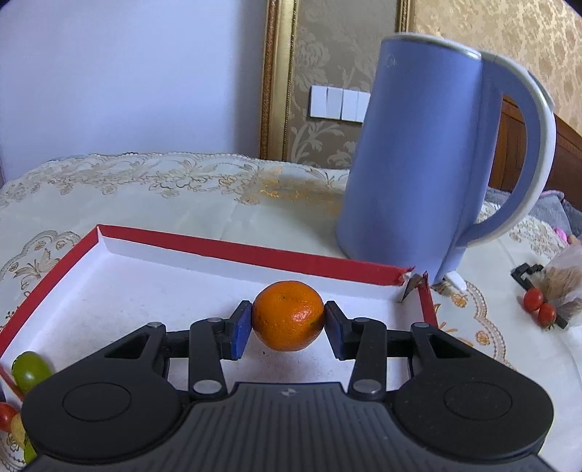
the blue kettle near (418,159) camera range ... 19.5 centimeters
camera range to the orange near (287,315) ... 12.6 centimeters
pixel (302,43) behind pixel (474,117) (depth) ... 40.7 centimeters
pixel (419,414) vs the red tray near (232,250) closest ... pixel (419,414)
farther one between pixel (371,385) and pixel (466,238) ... pixel (466,238)
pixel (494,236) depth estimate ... 18.2 centimeters
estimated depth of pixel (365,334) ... 8.4 centimeters
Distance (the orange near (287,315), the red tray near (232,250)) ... 11.7 centimeters
